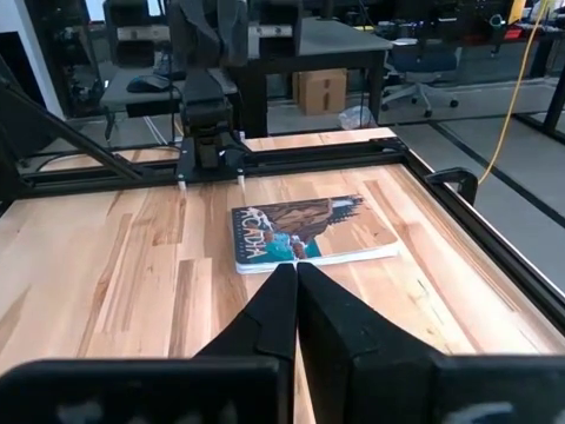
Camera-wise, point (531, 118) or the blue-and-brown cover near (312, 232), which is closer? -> The blue-and-brown cover near (312, 232)
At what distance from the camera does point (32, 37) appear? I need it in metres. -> 2.93 m
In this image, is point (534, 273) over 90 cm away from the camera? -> No
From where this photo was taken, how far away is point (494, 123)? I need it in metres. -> 3.03 m
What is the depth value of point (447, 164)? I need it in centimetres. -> 247 cm
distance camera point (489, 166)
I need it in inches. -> 96 in
